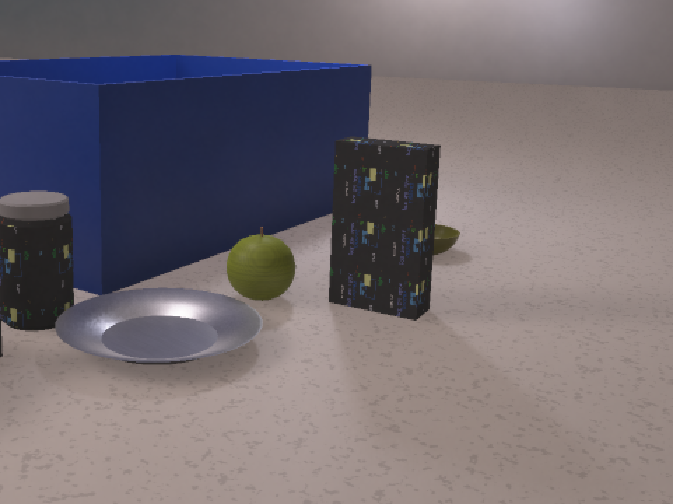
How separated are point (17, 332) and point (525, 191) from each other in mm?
1000

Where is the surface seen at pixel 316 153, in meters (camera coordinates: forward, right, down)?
(1.200, -0.028, -0.143)

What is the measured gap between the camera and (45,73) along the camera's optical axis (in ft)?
3.993

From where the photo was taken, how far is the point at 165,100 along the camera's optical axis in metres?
0.888

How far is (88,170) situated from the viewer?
82.7 cm

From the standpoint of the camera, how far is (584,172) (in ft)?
5.628

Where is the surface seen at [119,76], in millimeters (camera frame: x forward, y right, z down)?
(1358, -365, -296)

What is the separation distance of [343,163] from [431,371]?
9.07 inches

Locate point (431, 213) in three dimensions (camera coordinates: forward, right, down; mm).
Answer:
(831, 93, -39)

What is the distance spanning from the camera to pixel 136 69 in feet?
4.563

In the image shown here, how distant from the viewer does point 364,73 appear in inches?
50.68

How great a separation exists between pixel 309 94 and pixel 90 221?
42.6cm

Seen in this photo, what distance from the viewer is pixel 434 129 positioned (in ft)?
7.570

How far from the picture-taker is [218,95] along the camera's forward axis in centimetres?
97.1

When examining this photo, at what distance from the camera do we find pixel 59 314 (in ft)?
2.485
